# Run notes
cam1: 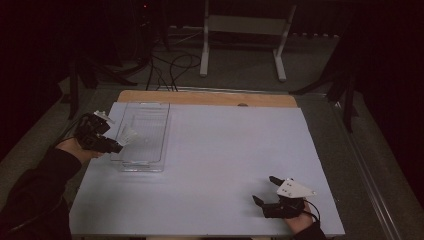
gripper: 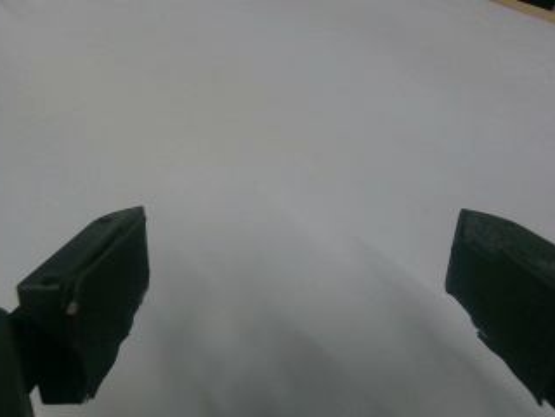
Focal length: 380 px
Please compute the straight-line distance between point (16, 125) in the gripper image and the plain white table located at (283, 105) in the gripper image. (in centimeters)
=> about 14.5 cm
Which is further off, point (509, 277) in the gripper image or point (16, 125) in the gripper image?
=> point (16, 125) in the gripper image
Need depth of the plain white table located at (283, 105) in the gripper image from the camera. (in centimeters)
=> about 22.2 cm
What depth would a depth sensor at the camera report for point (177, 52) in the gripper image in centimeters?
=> about 25.1 cm
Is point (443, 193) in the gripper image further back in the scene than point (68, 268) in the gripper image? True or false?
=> true
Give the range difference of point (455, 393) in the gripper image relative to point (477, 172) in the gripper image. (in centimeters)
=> about -7.3 cm
